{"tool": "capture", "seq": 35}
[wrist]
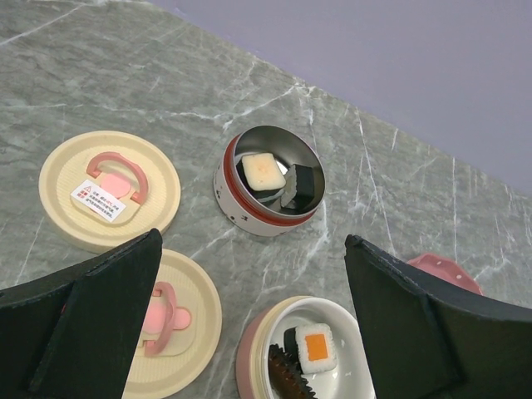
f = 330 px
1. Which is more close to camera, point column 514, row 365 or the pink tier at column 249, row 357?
Out of point column 514, row 365 and the pink tier at column 249, row 357, closest to the camera is point column 514, row 365.
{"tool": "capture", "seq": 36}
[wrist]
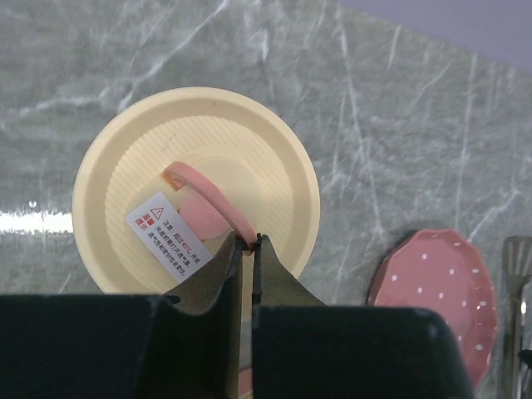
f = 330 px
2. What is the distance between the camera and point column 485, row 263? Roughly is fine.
In camera coordinates, point column 485, row 263 has a depth of 428 mm.
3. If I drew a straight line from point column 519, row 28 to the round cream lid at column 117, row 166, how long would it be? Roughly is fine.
The estimated distance from the round cream lid at column 117, row 166 to point column 519, row 28 is 516 mm.
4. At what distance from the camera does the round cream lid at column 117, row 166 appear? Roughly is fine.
From where the picture was taken, the round cream lid at column 117, row 166 is about 145 mm away.
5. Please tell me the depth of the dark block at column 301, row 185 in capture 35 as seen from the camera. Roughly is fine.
The camera sees the dark block at column 301, row 185 in capture 35 at a depth of 348 mm.
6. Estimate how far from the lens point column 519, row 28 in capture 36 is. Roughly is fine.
The distance between the camera and point column 519, row 28 in capture 36 comes out to 412 mm.
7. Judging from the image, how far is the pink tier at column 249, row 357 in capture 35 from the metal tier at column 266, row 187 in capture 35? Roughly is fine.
A straight line from the pink tier at column 249, row 357 in capture 35 to the metal tier at column 266, row 187 in capture 35 would be 151 mm long.
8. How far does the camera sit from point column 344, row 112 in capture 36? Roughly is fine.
The depth of point column 344, row 112 in capture 36 is 347 mm.
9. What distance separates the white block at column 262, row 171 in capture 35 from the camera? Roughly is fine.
Judging by eye, the white block at column 262, row 171 in capture 35 is 321 mm from the camera.
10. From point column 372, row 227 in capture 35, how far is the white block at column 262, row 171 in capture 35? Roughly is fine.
Taking depth into account, point column 372, row 227 in capture 35 and the white block at column 262, row 171 in capture 35 are 204 mm apart.
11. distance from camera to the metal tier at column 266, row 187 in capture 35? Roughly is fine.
The z-distance from the camera to the metal tier at column 266, row 187 in capture 35 is 317 mm.
